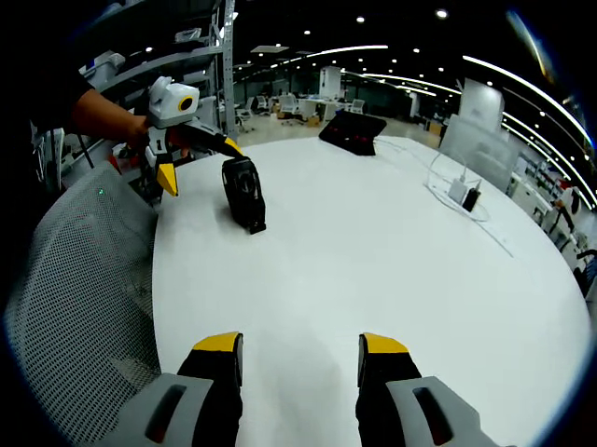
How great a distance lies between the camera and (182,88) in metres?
0.20

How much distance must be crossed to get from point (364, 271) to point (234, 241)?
0.534 feet

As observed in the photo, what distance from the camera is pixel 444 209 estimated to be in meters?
0.31

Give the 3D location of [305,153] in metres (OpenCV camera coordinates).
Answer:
(0.014, -0.220, 0.487)

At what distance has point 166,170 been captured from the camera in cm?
21.8

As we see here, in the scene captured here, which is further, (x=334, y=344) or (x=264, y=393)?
(x=334, y=344)

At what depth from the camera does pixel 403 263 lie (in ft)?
0.72

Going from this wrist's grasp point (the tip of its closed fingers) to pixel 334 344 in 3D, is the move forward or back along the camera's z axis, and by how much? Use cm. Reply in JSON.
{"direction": "forward", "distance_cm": 2.8}

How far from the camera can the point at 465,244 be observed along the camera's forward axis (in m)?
0.24

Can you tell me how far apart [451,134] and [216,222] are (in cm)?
122.0

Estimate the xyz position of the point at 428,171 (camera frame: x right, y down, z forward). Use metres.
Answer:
(0.357, -0.180, 0.444)

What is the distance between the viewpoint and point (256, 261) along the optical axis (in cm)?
22.2

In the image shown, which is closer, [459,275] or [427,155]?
[459,275]

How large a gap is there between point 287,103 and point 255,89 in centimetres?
164.4

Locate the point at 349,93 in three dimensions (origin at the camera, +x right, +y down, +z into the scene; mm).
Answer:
(1397, -4064, 4408)

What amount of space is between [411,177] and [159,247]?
522 millimetres

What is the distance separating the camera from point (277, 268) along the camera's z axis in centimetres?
21.5

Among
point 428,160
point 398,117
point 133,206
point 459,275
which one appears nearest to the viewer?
point 459,275

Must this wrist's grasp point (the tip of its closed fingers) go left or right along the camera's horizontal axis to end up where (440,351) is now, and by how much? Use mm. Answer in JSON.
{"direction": "right", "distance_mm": 136}

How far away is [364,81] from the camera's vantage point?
4.09 meters

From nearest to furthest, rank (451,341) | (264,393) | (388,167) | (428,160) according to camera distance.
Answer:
(264,393) < (451,341) < (388,167) < (428,160)

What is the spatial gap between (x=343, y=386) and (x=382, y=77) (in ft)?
20.94

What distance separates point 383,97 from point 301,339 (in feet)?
20.45

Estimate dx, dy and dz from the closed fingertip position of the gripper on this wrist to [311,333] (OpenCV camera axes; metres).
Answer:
(0.006, 0.025, 0.036)

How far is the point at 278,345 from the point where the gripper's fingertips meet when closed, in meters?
0.05

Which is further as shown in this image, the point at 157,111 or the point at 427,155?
the point at 427,155

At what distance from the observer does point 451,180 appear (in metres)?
0.43
